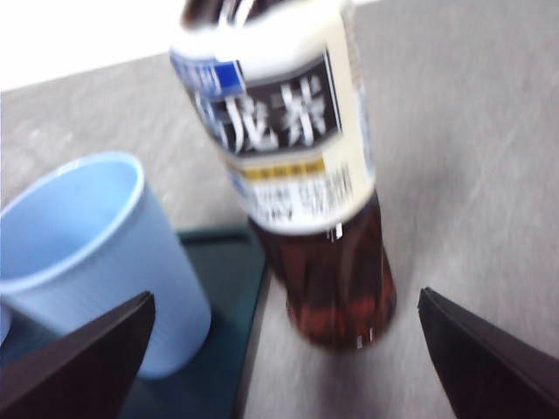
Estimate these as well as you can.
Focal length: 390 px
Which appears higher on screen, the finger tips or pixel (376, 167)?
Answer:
Pixel (376, 167)
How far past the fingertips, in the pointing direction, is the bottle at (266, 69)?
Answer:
Around 0.4 in
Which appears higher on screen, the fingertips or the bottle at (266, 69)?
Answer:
The bottle at (266, 69)
